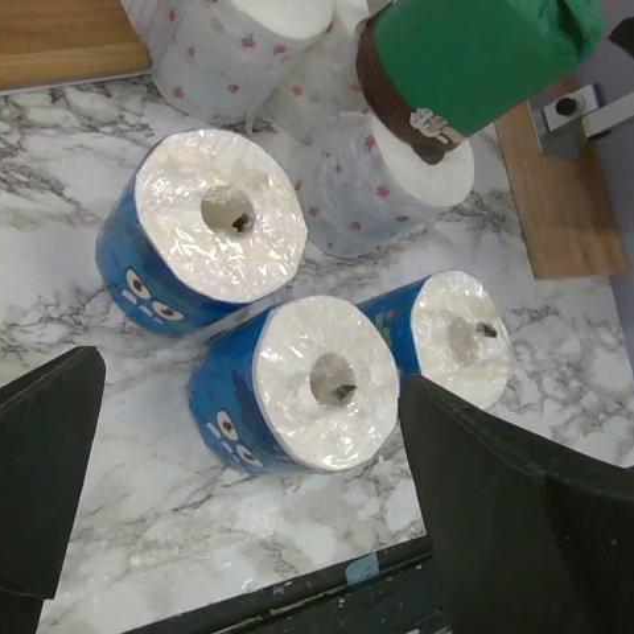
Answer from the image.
Of the white roll seen at (231,49) and the green-wrapped paper towel roll seen at (443,65), how many sit further left in the photo than the green-wrapped paper towel roll seen at (443,65): one or none? Answer: one
To keep a tool well away from the green-wrapped paper towel roll seen at (443,65), on which side of the white roll seen at (231,49) should it wait, left or right in the image? Answer: left
